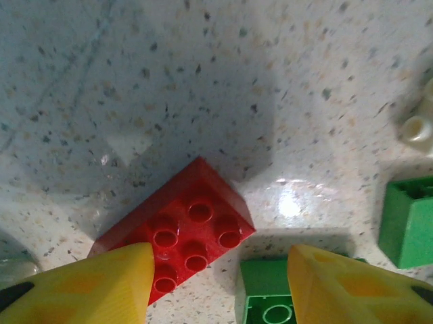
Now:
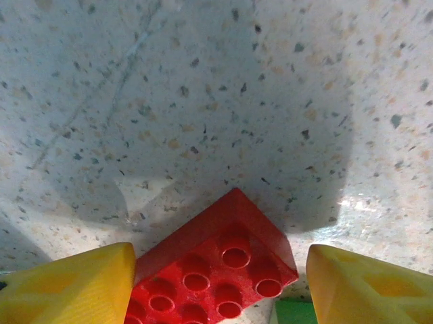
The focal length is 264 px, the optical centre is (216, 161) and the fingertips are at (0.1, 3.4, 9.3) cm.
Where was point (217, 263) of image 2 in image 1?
[183, 220]
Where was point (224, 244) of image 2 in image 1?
[190, 202]
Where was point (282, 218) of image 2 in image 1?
[240, 184]
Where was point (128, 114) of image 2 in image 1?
[95, 96]
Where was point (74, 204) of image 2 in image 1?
[44, 186]
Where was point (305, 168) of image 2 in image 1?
[256, 138]
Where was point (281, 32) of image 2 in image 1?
[226, 19]
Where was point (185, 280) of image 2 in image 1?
[155, 237]
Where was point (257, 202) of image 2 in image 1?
[217, 171]
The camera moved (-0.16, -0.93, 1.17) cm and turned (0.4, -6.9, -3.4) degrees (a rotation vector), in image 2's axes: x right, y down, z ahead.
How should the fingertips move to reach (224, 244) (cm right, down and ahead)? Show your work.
Match in image 1: (190, 202)
Lens distortion: small
With the camera's turn undone = (190, 202) rotated by (-0.4, 6.9, 3.4) degrees = (219, 203)
Shift in y = 203 - 244 = -41 px
Pixels from centre = 203 - 161 = 42 px
Depth = (focal length * move down - pixels from centre * move ahead) / shift = (264 * (-0.93) - 42 * 1.17) / (-41) = (-245.52 - 49.14) / (-41) = -294.66 / (-41) = 7.2 cm
Right of the camera = (x - centre x) * depth / focal length = (224 - 216) * 7.2 / 264 = 0.2 cm
Down from the camera = (y - centre y) * depth / focal length = (244 - 161) * 7.2 / 264 = 2.3 cm
From the fingertips = (right, down, depth) - fingertips = (0.2, 2.3, 7.2) - (0.1, 3.4, 9.3) = (0.1, -1.1, -2.1) cm
Between the fingers? no
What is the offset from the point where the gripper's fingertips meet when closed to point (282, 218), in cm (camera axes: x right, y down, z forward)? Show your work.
Match in image 1: (240, 184)
Lens distortion: small
With the camera's turn undone = (240, 184) rotated by (-0.4, 6.9, 3.4) degrees = (271, 189)
Shift in y = 189 - 218 = -29 px
Pixels from centre = 189 - 161 = 28 px
Depth = (focal length * move down - pixels from centre * move ahead) / shift = (264 * (-0.93) - 28 * 1.17) / (-29) = (-245.52 - 32.76) / (-29) = -278.28 / (-29) = 9.6 cm
Right of the camera = (x - centre x) * depth / focal length = (282 - 216) * 9.6 / 264 = 2.4 cm
Down from the camera = (y - centre y) * depth / focal length = (218 - 161) * 9.6 / 264 = 2.1 cm
From the fingertips = (right, down, depth) - fingertips = (2.4, 2.1, 9.6) - (0.1, 3.4, 9.3) = (2.3, -1.3, 0.3) cm
Between the fingers? maybe
